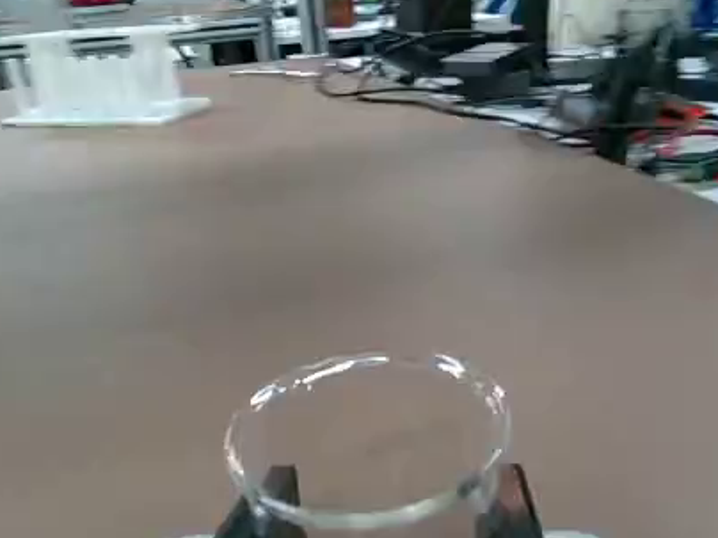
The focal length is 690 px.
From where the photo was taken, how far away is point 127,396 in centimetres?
25.5

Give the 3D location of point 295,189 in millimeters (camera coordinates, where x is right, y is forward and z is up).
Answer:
(-43, 490, 56)

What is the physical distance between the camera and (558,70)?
919 millimetres

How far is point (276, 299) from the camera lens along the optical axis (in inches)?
12.57

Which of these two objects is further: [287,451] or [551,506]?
[551,506]

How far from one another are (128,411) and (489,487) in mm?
165

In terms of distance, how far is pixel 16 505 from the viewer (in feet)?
0.68

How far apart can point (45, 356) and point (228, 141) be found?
40.7 cm

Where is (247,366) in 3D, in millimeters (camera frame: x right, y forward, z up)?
(-41, 266, -37)

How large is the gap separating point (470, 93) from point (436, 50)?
7.23 inches

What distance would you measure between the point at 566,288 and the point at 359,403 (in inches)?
6.91

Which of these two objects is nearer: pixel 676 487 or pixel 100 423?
pixel 676 487

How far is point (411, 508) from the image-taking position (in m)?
0.11

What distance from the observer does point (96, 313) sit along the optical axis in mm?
324

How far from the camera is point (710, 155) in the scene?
0.46m

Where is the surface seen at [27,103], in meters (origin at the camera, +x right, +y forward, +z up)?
(-0.384, 0.844, 0.193)

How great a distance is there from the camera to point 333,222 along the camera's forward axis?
0.41m

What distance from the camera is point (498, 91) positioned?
76.9cm

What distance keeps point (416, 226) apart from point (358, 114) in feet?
1.26

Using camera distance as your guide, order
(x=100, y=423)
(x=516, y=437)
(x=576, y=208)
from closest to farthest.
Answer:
(x=516, y=437) < (x=100, y=423) < (x=576, y=208)

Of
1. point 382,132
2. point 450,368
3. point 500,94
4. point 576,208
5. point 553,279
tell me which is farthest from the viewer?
point 500,94

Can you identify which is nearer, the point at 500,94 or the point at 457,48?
the point at 500,94

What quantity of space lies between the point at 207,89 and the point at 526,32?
17.50 inches
